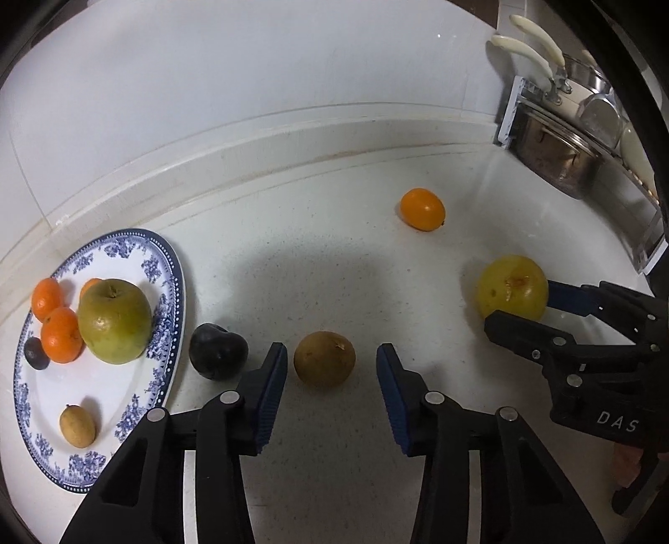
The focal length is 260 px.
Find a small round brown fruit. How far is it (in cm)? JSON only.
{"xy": [324, 358], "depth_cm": 10.8}
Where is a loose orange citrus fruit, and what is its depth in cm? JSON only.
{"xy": [422, 209], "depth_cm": 18.2}
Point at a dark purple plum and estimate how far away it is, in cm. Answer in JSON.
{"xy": [218, 350], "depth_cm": 10.8}
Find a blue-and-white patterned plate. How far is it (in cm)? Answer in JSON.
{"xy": [165, 293], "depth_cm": 13.9}
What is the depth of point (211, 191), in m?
0.228
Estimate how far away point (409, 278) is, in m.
0.167
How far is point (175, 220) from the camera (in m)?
0.204
